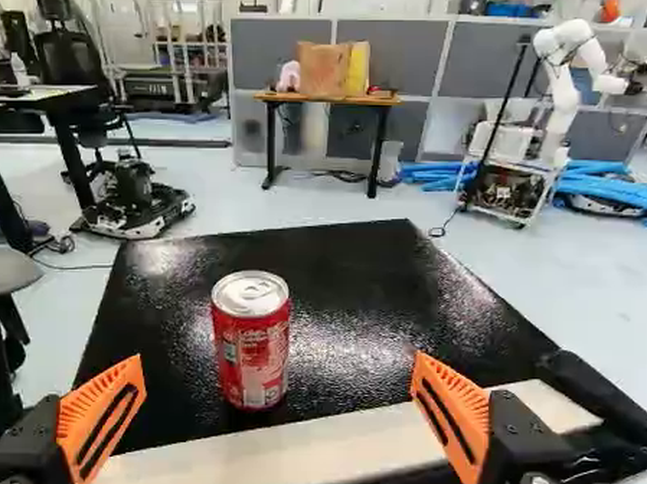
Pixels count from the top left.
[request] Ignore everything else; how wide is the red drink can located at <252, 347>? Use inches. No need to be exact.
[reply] 2 inches
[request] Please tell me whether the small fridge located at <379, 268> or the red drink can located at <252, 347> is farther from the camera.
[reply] the small fridge
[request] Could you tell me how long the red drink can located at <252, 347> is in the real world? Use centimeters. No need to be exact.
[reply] 11 centimeters
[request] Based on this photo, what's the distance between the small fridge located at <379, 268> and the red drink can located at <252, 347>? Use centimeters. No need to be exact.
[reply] 28 centimeters
